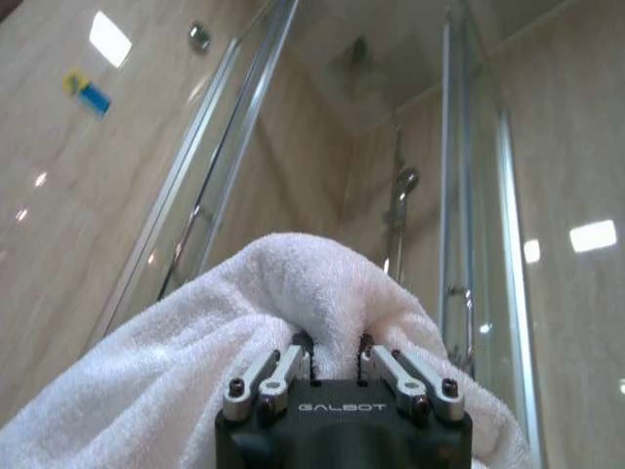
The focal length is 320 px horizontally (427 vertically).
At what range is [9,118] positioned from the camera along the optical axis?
85.5cm

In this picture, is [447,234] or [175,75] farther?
[175,75]

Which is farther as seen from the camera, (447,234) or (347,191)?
(347,191)

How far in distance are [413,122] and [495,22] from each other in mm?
462

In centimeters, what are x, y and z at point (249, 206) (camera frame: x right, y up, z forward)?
(-27.5, 9.7, 132.4)

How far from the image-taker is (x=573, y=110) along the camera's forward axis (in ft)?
3.608

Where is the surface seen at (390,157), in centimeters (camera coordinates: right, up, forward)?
(39.2, 31.3, 165.7)

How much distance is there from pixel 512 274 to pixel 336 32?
44.58 inches

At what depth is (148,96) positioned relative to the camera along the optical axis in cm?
112.8

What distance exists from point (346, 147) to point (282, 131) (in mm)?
483

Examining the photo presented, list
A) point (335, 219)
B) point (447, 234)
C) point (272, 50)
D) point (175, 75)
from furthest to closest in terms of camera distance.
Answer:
point (335, 219)
point (175, 75)
point (272, 50)
point (447, 234)

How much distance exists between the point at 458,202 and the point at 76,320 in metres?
1.022

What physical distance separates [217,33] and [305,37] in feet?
1.457

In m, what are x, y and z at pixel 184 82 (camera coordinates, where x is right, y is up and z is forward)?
(-0.513, 0.454, 1.232)

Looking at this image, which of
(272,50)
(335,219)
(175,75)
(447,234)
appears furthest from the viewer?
(335,219)

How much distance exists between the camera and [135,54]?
3.694 ft

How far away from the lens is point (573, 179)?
1011 millimetres

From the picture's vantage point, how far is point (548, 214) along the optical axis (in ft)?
3.351

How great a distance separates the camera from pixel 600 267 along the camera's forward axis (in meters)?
0.869

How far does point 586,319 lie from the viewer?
2.757 feet

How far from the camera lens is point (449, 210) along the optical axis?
2.411ft

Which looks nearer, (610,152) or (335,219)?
(610,152)

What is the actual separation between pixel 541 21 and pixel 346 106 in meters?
0.923
